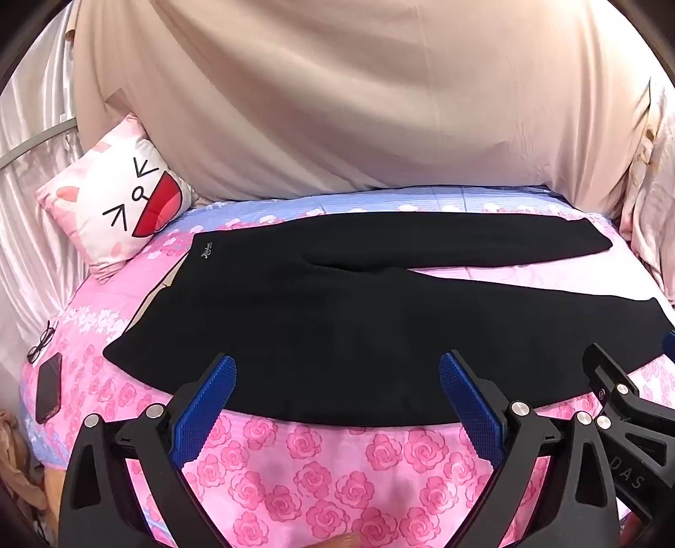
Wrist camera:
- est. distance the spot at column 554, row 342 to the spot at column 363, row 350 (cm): 23.0
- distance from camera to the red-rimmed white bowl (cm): Not in this picture.
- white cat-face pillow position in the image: column 123, row 202
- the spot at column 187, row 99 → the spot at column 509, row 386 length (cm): 75.3
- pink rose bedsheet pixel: column 321, row 473
